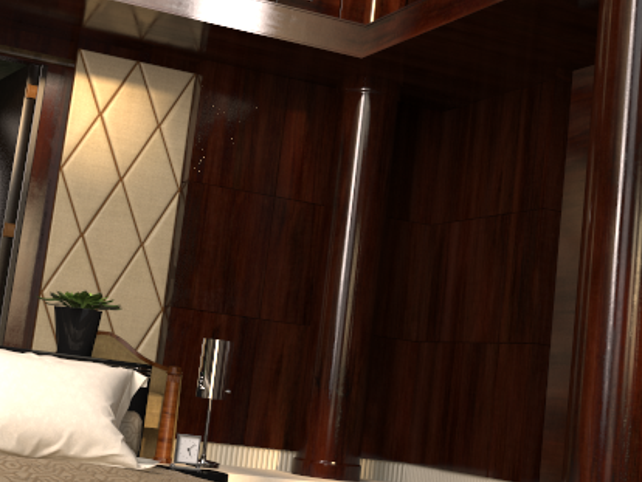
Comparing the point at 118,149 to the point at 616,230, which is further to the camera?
the point at 118,149

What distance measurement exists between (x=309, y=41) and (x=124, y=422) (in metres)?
2.67

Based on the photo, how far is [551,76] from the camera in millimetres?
6292

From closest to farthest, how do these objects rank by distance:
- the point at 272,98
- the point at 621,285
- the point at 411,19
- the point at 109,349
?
the point at 621,285 → the point at 411,19 → the point at 109,349 → the point at 272,98

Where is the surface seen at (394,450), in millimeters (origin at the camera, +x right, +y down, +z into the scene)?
(371, 1048, 7034)

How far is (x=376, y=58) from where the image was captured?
6.33 meters

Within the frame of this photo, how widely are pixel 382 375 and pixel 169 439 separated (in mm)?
1353

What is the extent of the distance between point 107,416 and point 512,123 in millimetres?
3575

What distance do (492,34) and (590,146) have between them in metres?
1.12

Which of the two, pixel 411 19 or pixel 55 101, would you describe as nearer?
pixel 411 19

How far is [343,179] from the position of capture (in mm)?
6652

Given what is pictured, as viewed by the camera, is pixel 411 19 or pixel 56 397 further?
pixel 411 19

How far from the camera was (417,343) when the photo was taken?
713cm

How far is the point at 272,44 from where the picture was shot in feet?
20.6

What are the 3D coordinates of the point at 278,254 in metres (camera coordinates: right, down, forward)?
(-0.21, 0.07, 6.83)

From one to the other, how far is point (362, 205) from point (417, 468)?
1.38 m

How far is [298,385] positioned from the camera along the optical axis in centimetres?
683

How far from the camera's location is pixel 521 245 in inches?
250

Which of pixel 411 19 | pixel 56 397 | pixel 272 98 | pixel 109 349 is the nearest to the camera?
pixel 56 397

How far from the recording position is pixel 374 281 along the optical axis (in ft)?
21.8

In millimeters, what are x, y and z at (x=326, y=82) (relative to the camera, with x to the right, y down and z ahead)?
(27, -802, 6927)

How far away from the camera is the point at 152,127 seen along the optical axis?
6.69 m

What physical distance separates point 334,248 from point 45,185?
142 cm
